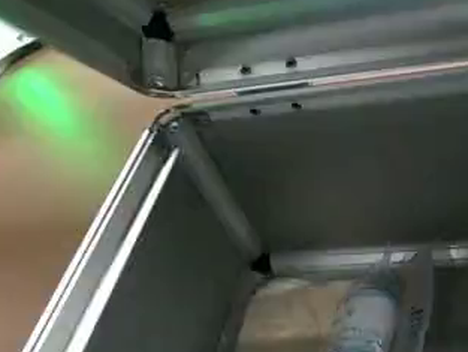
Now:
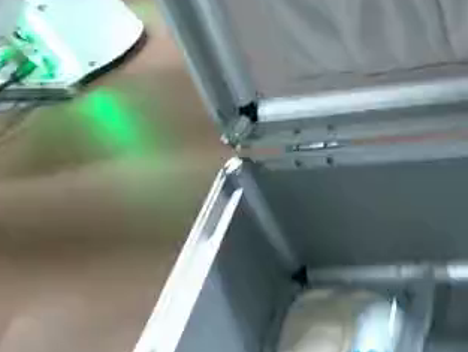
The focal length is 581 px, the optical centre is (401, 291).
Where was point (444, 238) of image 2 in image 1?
[446, 210]
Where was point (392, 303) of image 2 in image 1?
[382, 294]
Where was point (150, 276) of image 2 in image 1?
hidden
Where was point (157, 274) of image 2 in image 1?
hidden
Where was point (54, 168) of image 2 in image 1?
out of view
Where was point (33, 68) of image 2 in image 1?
out of view
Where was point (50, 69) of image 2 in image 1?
out of view
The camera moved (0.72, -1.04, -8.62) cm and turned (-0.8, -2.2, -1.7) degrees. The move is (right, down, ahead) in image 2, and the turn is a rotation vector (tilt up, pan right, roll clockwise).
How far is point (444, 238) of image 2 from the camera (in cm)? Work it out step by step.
Match in image 1: (446, 210)
Lens distortion: small
Corrected for the turn = (446, 210) rotated by (0.8, 2.2, 1.7) degrees = (471, 203)
Shift in y = 203 - 238 = -35 px
Pixels from centre = 203 - 291 = -88 px
Depth = (focal length × move down - pixels from centre × move ahead) / shift = (581 × (-1.04) - (-88) × (-8.62)) / (-35) = (-604.24 - 758.56) / (-35) = -1362.8 / (-35) = 38.9 cm
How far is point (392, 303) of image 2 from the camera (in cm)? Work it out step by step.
Match in image 1: (382, 294)
Lens distortion: small
Corrected for the turn = (382, 294) rotated by (0.8, 2.2, 1.7) degrees = (404, 286)
Shift in y = 286 - 303 = -17 px
Pixels from centre = 286 - 291 = -5 px
Depth = (focal length × move down - pixels from centre × move ahead) / shift = (581 × (-1.04) - (-5) × (-8.62)) / (-17) = (-604.24 - 43.1) / (-17) = -647.34 / (-17) = 38.1 cm
